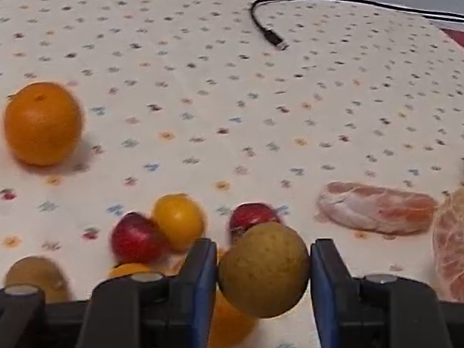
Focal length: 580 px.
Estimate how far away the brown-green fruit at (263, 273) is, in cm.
16.0
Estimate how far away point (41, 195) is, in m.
0.26
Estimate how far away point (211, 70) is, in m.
0.43
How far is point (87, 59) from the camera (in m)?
0.39
